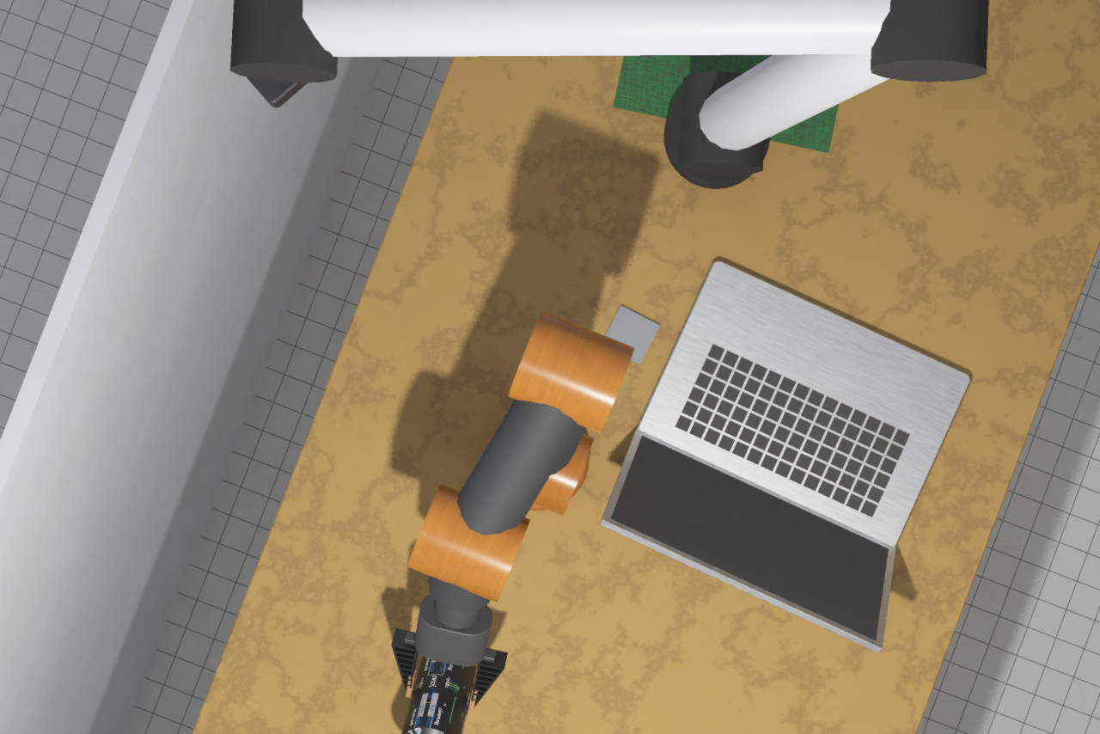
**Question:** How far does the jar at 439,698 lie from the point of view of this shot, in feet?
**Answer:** 7.4 feet

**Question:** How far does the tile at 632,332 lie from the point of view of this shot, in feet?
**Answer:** 7.9 feet

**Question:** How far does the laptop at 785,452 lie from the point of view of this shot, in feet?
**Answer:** 7.9 feet

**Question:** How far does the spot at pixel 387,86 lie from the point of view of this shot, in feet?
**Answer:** 11.0 feet

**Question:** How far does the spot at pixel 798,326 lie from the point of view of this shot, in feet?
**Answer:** 7.9 feet

